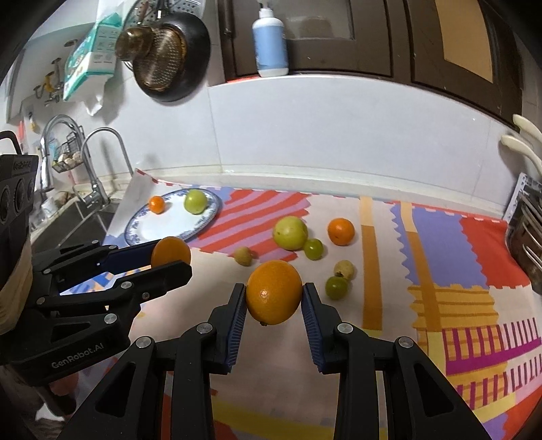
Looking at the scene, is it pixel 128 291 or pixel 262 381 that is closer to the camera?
pixel 128 291

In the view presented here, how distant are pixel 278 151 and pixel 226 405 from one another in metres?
0.420

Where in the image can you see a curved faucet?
[89,165]

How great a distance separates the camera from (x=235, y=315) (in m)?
0.089

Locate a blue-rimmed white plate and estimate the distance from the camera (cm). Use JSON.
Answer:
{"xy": [159, 228], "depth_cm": 38.2}

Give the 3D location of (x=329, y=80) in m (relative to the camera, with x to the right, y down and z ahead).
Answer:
(0.095, -0.263, 0.280)

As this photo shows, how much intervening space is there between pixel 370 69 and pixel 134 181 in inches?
23.47

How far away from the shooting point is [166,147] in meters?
0.462

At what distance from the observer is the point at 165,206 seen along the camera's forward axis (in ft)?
1.463

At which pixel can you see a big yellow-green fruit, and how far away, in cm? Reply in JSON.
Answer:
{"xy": [291, 232], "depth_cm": 28.6}

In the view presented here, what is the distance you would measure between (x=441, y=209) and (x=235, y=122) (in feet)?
1.531

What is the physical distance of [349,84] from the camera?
0.274 meters

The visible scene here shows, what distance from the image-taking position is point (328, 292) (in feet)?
0.766

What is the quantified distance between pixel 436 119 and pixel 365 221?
0.814 ft

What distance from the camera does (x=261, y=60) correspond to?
29.1cm

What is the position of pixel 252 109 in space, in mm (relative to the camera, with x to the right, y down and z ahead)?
(-42, -239, 355)

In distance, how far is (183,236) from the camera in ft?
1.114

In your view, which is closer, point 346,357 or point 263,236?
point 346,357

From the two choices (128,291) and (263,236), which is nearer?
(128,291)

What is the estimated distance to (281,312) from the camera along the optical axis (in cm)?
10.3
